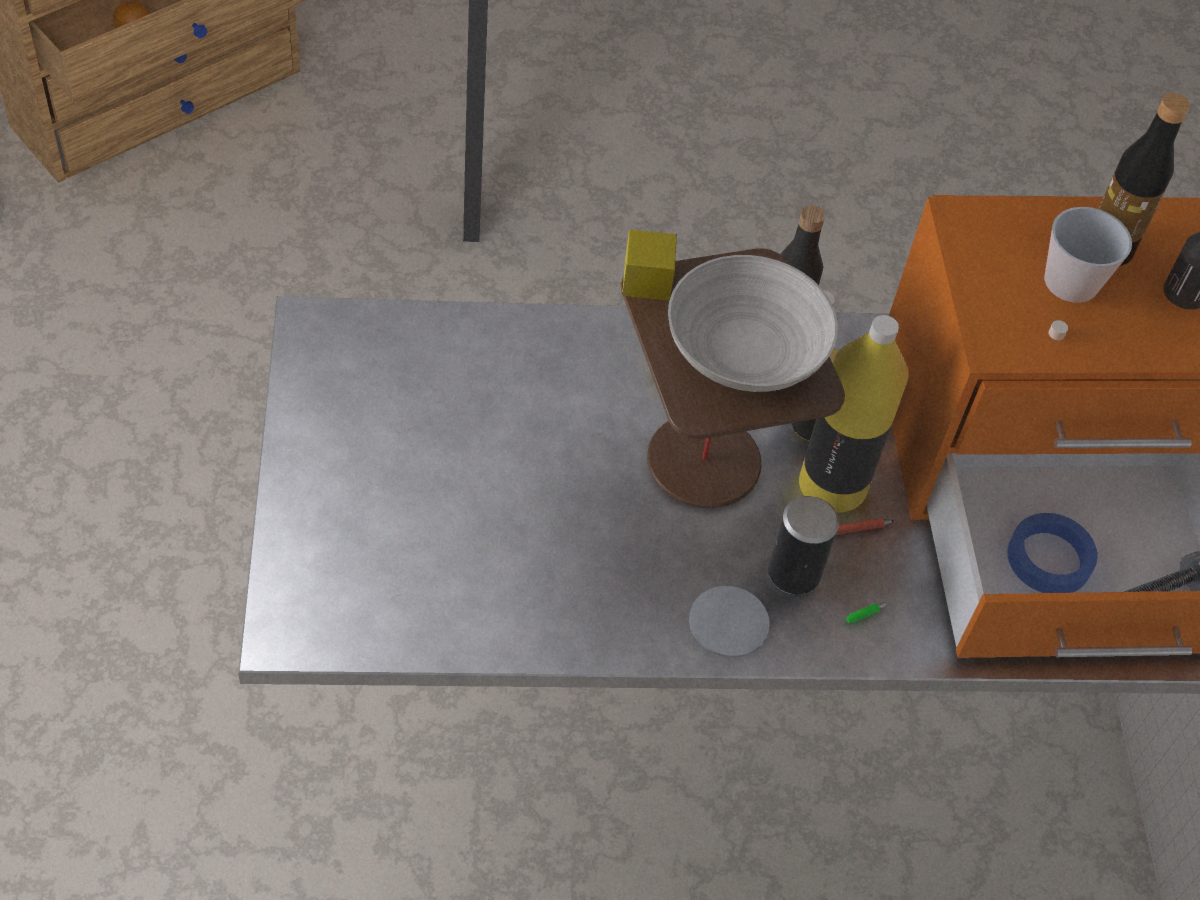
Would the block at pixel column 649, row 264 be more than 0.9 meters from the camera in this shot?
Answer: yep
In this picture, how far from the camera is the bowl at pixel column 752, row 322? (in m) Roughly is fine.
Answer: roughly 2.0 meters
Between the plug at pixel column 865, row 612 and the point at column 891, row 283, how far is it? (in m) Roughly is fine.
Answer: roughly 1.7 meters
